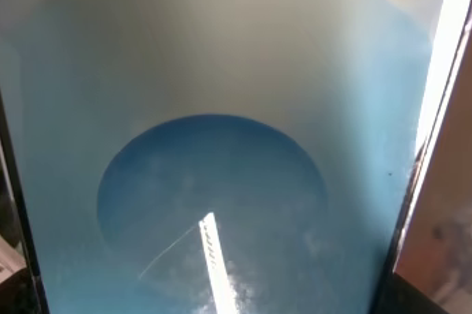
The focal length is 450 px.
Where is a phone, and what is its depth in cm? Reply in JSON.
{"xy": [222, 64], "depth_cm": 6.4}
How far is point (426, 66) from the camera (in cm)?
6.5
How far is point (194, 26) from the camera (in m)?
0.06
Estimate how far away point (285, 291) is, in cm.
8.4
